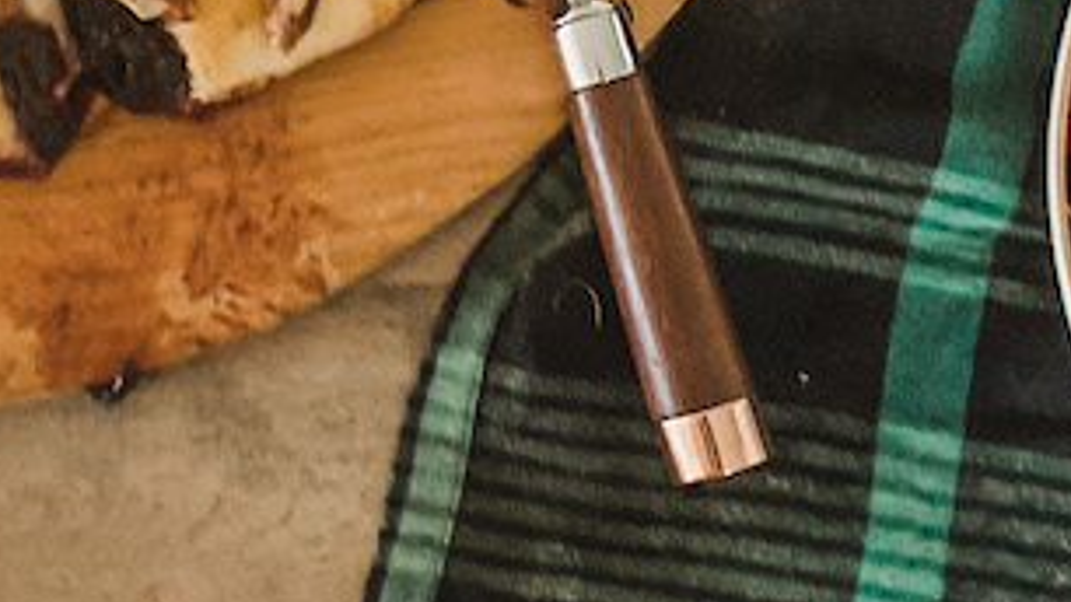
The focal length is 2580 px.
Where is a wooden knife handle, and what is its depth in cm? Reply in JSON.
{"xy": [663, 271], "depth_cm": 46.4}
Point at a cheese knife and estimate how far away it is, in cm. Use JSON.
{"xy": [586, 33], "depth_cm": 46.7}
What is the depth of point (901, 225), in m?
0.489
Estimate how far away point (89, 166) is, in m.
0.487
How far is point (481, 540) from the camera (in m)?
0.492
